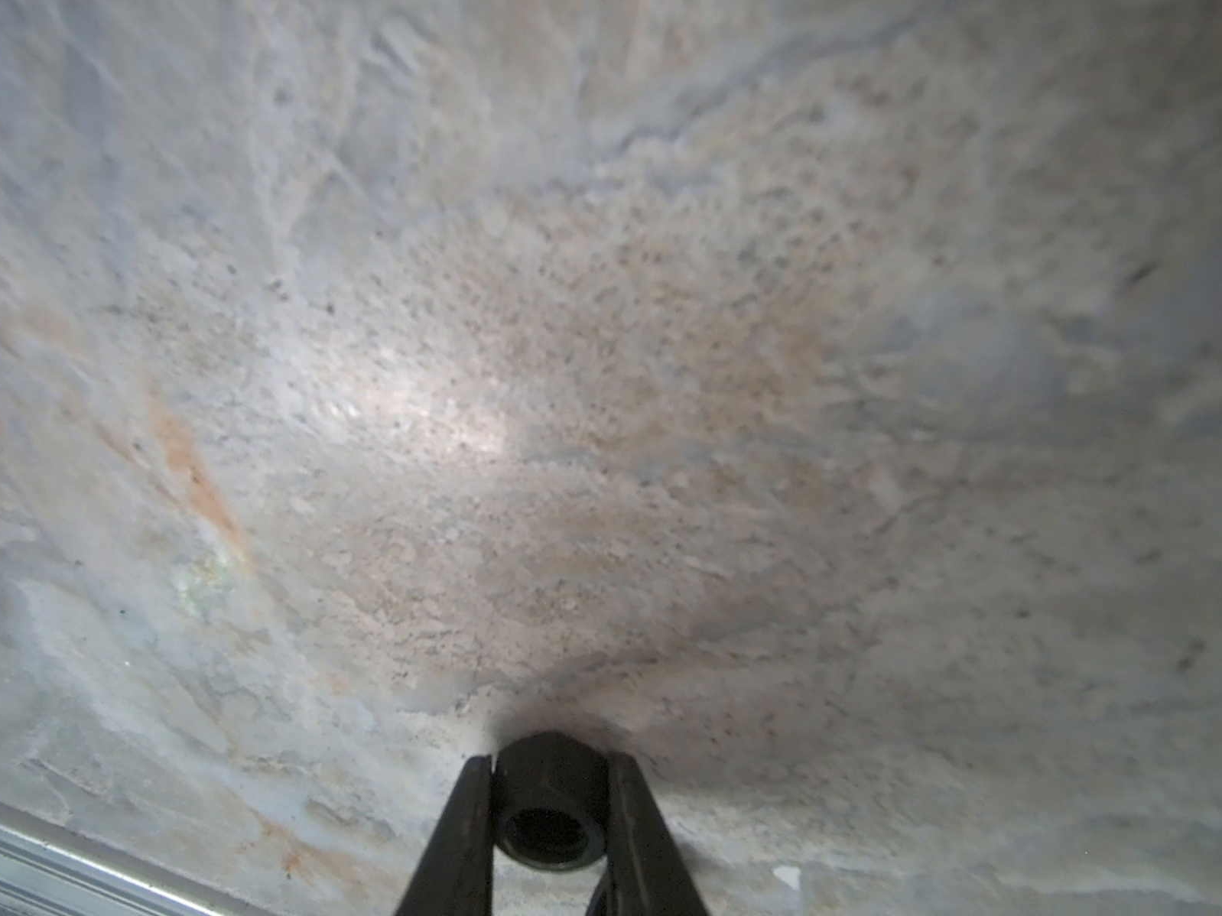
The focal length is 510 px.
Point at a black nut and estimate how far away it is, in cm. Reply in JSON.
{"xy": [548, 768], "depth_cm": 9.0}
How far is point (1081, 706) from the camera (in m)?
0.073
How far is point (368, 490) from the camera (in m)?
0.079
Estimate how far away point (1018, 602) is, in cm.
6.8
